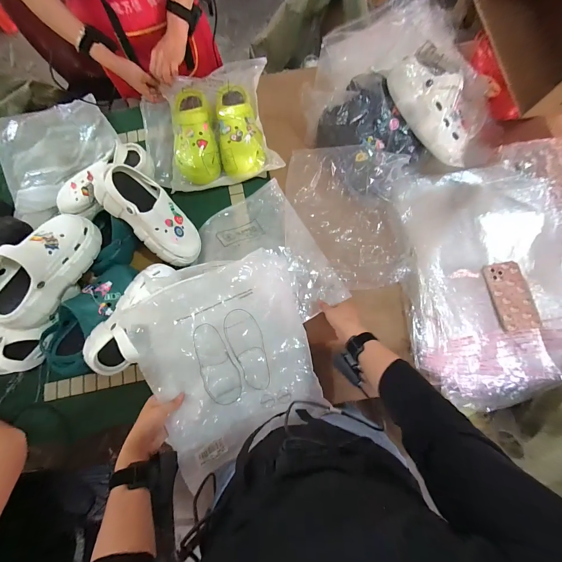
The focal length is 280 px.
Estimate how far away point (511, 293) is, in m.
0.634
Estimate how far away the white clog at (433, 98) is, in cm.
65.4
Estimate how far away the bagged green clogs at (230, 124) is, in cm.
71.8
